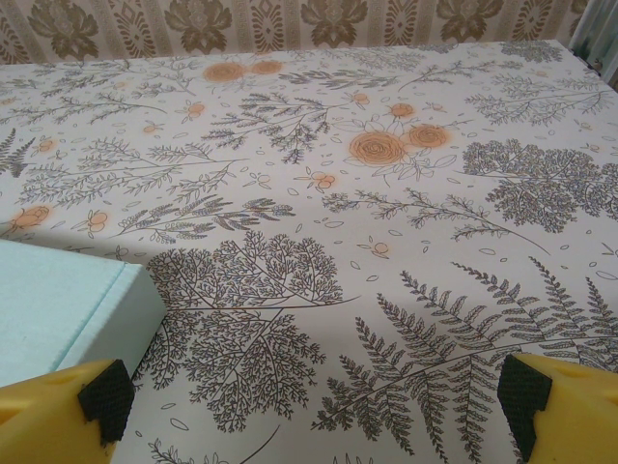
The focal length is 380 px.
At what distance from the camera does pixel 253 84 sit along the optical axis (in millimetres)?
342

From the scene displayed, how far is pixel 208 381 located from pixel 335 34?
376 mm

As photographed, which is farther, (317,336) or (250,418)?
(317,336)

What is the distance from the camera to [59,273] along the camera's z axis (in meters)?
0.155

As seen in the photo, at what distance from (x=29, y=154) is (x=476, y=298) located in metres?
0.325

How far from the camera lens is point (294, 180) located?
0.835 feet

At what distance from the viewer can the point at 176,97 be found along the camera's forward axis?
33.3 cm

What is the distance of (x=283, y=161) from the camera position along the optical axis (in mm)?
267

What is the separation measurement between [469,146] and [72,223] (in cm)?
27.4

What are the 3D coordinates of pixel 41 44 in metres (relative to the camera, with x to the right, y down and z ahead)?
(-0.294, -0.202, 0.405)

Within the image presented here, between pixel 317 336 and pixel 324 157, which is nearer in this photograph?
pixel 317 336

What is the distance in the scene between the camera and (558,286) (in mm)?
194

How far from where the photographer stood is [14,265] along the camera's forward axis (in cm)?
15.8

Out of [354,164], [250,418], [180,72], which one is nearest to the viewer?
[250,418]

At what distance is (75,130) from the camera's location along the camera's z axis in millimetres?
303

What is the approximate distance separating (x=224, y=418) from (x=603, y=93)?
1.249ft

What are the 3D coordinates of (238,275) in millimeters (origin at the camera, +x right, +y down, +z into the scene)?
(-39, 23, 205)

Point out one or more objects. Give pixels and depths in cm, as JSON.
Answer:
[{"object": "pale blue paper box", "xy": [68, 309], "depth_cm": 14.4}]
